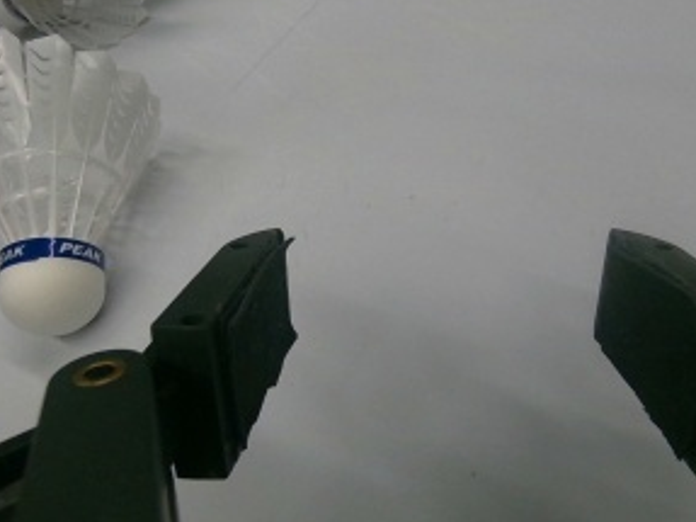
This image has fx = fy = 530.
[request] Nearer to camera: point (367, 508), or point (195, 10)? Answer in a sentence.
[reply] Point (367, 508) is in front.
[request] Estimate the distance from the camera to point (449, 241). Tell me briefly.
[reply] Roughly 15.3 centimeters from the viewpoint.
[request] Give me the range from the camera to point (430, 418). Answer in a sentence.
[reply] That's 12.2 centimeters.
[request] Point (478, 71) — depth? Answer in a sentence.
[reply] It's roughly 20.1 centimeters from the lens.
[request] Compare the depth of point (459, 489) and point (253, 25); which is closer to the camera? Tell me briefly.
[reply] Point (459, 489), by the look of it.
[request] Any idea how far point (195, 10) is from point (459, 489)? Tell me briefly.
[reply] Approximately 26.9 centimeters.
